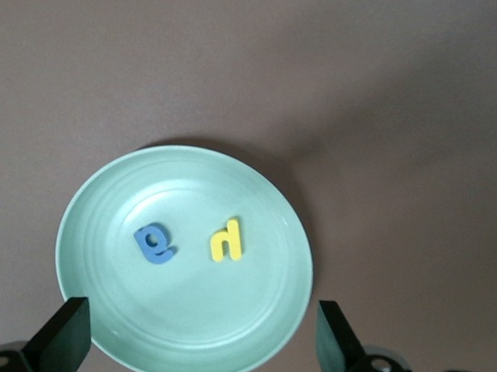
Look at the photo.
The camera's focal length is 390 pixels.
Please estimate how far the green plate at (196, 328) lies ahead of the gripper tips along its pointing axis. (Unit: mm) about 155 mm
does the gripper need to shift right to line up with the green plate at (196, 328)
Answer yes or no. no
